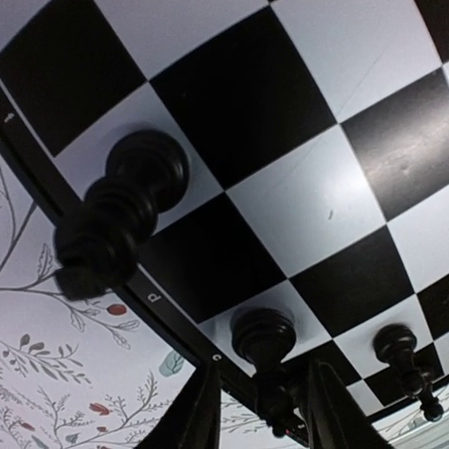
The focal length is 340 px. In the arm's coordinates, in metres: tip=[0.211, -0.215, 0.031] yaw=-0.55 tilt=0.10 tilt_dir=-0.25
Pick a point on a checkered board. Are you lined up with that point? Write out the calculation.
Checkered board: at (379, 126)
Where the gripper would land: (260, 348)
Error right in the picture ≈ 0.029 m
Error up in the picture ≈ 0.071 m
Picture right, in the arm's axes = (cos(yaw), sin(yaw)) = (cos(-0.55), sin(-0.55)) = (0.853, -0.523)
Picture up, in the arm's axes = (-sin(yaw), cos(yaw)) = (0.523, 0.853)
Move = error right × picture right + error up × picture up = 0.029 × (0.853, -0.523) + 0.071 × (0.523, 0.853) = (0.062, 0.045) m
Target = tip + move = (0.211, -0.215) + (0.062, 0.045) = (0.273, -0.170) m
Distance to move = √(0.062² + 0.045²) = 0.077 m
Lined up (within 0.02 m)? 0.077 ≥ 0.02, so no
